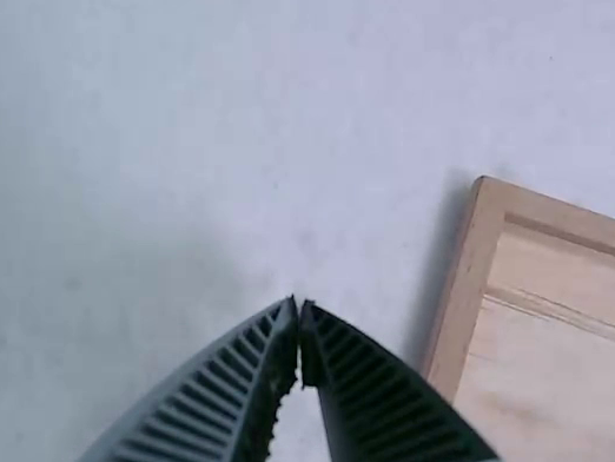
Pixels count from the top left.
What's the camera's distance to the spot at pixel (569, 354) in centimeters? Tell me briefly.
Estimated at 16.8 centimeters.
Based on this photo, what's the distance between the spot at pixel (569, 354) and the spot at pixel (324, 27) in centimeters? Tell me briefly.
It's about 12.9 centimeters.
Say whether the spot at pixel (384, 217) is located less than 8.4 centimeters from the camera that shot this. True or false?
False.
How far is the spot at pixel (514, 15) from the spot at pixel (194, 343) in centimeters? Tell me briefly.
About 14.7 centimeters apart.
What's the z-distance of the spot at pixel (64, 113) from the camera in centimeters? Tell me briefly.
Roughly 16.4 centimeters.
